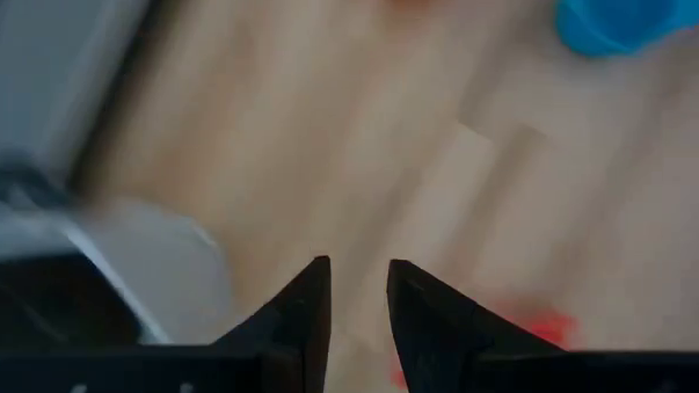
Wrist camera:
[INFO] vertical aim offset for the blue cup, gripper frame (inches; count up as positive): 3.6
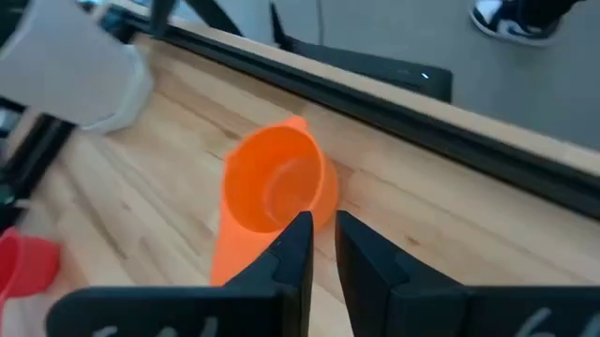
[INFO] vertical aim offset for the red cup @ (30, 254), gripper frame (inches; use signs: + is up): -6.4
